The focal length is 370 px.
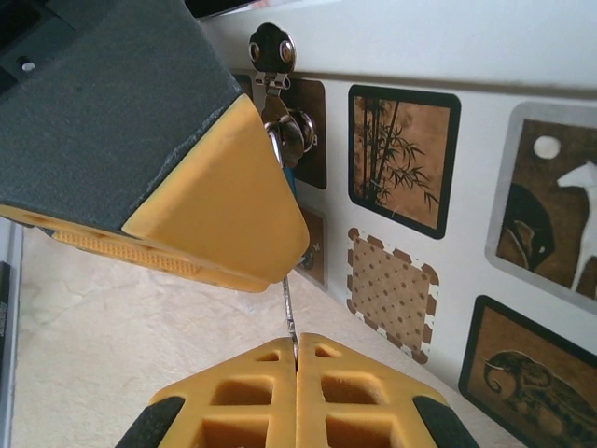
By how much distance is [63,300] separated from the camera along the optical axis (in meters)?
0.325

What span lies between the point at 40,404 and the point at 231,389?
0.262m

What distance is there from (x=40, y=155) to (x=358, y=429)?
74 mm

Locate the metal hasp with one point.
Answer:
(272, 56)

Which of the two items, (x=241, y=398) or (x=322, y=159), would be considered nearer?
(x=241, y=398)

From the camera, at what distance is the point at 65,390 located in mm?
254

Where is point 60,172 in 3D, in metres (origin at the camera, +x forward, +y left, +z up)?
(0.067, 0.044, 0.009)

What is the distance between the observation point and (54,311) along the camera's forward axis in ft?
1.046

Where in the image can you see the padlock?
[292,179]

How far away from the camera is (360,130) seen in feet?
0.269

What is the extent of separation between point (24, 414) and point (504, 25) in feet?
1.110

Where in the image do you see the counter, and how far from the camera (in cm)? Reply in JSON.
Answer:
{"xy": [112, 355], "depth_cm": 25.9}

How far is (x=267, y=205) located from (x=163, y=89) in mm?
33

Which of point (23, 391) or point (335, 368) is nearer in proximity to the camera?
point (335, 368)

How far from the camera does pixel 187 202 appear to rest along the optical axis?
7.1cm

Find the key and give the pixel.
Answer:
(288, 313)

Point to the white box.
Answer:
(472, 187)

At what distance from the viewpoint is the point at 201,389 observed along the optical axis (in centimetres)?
6.7

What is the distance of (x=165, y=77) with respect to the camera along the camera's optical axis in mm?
76

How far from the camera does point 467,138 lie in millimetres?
62

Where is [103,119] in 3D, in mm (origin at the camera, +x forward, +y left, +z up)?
(71, 38, 20)

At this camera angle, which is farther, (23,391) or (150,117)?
(23,391)
